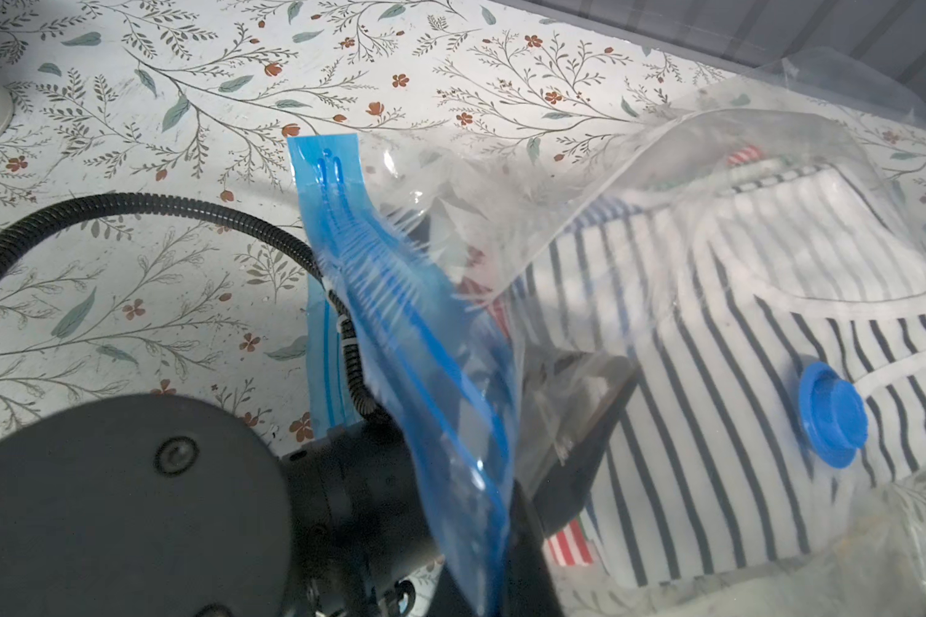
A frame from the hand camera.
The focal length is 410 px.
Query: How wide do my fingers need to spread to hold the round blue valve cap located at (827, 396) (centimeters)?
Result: 3.3
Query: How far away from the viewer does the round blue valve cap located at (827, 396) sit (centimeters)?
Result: 21.9
